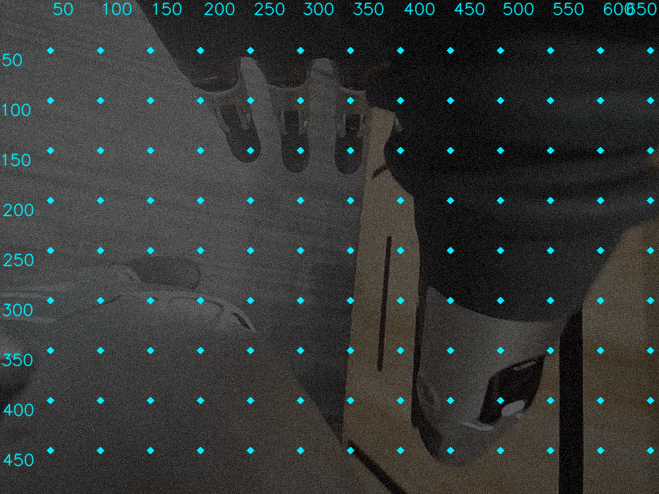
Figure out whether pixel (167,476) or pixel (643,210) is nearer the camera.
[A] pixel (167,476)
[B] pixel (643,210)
B
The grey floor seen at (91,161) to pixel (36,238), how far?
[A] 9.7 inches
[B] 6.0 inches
B
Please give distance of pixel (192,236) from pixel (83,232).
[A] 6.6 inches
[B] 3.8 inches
A
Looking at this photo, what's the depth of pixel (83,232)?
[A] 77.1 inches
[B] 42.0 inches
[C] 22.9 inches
C
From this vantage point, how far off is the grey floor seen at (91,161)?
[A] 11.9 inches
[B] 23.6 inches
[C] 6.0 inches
B
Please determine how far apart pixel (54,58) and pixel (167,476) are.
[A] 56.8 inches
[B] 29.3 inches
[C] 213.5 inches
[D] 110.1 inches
B
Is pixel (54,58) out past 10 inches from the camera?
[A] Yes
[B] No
A
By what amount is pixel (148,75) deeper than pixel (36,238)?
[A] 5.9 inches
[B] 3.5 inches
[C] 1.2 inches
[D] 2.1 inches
B
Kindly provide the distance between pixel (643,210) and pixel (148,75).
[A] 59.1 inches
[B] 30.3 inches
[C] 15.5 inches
B
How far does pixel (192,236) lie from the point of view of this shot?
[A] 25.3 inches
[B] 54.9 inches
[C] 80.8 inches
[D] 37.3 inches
A
